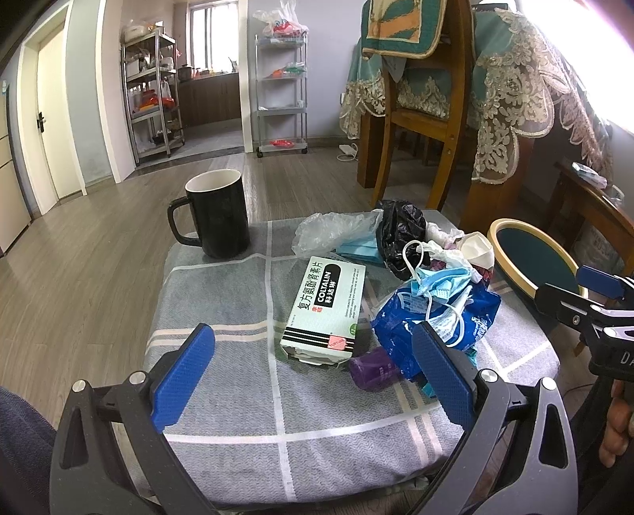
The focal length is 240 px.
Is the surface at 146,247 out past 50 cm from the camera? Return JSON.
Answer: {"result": true}
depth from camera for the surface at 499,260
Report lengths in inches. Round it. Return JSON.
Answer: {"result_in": 12}
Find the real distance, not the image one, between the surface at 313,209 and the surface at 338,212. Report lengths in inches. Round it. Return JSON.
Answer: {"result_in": 4}
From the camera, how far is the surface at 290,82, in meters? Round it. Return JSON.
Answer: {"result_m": 1.34}
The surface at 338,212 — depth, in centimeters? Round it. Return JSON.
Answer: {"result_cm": 93}
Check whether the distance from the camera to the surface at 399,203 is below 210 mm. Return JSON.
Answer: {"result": false}
